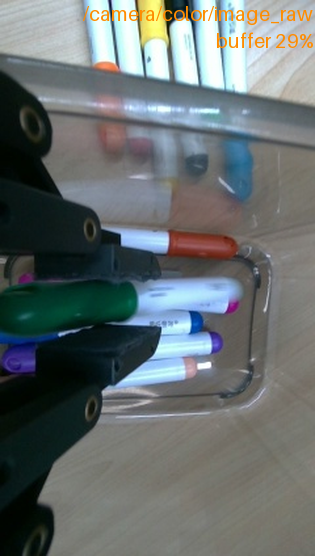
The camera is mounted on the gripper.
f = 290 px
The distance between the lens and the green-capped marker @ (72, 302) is 8.6cm.
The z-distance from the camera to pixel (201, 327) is 18.4cm.
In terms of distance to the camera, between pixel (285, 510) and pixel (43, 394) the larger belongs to pixel (285, 510).
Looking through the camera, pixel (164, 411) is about 20.1cm away.
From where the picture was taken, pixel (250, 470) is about 21.7cm away.
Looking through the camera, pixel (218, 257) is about 18.6cm away.
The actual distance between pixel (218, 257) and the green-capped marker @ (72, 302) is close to 12.2cm.
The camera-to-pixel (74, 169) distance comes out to 17.9cm.
